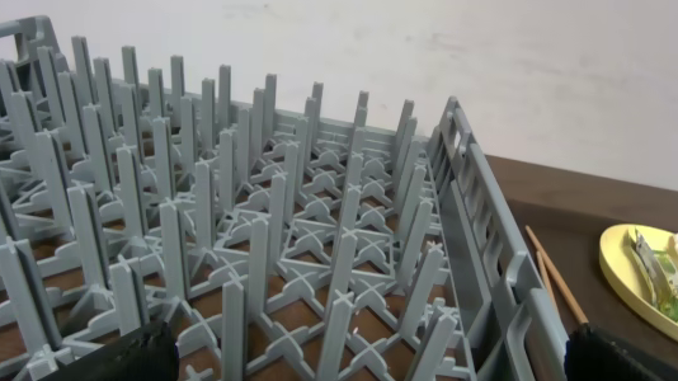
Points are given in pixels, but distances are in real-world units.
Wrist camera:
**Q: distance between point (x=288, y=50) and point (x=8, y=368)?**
~0.447m

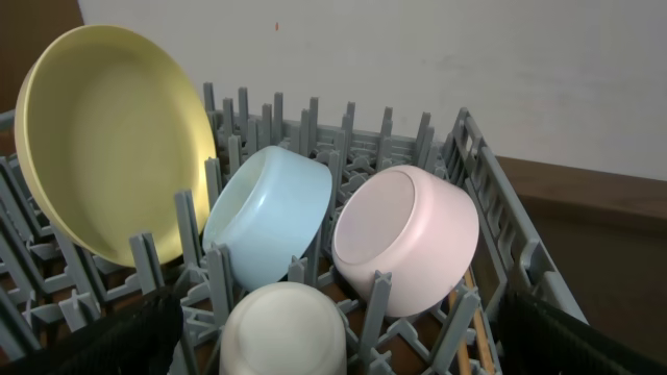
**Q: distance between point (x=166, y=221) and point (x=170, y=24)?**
~0.425m

